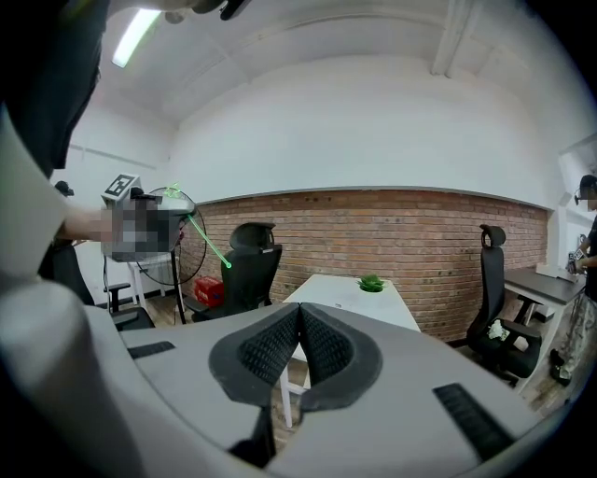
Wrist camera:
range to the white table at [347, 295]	743 millimeters
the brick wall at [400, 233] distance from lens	947 millimeters
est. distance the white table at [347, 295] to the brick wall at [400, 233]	650 millimeters
